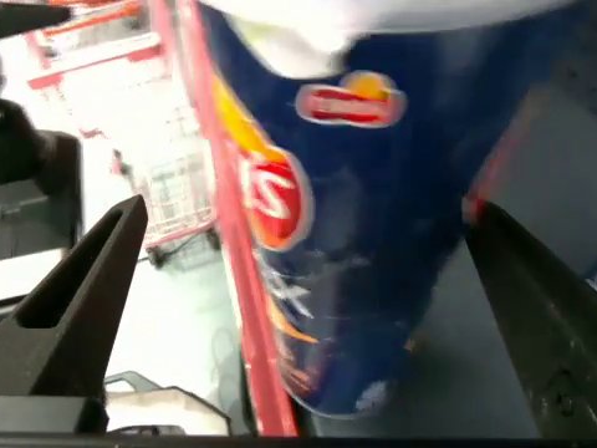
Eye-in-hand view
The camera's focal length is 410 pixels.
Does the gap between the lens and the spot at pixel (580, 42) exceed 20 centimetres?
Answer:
Yes.
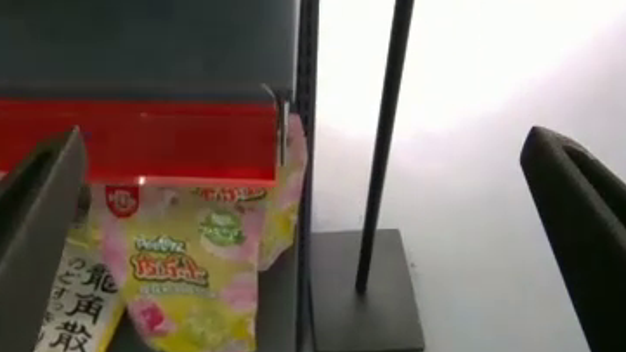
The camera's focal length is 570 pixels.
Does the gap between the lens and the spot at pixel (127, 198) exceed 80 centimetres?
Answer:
No.
